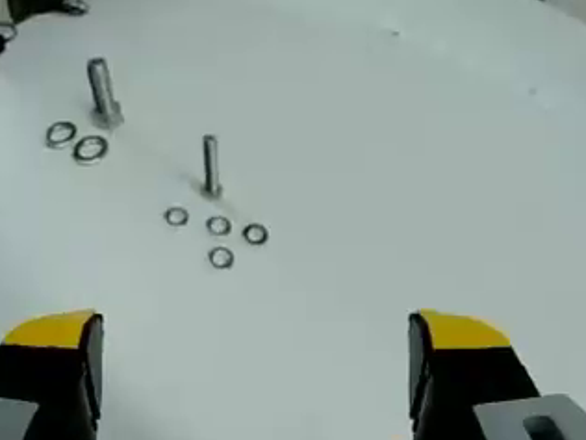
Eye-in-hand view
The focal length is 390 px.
What's the camera's distance to pixel (382,411)?
22.7 cm.

At what distance from the camera does pixel (308,90) appear?
41.0 cm.

I want to know how far pixel (299,164) is from the camera.
34.3 cm.

Checking: how far is pixel (195,325) from my camera right now?
24.8 cm.

which one is more distant pixel (232,134) or pixel (232,52)
Pixel (232,52).

Estimate the true distance between pixel (232,52) and pixel (382,411).
40.9 cm.

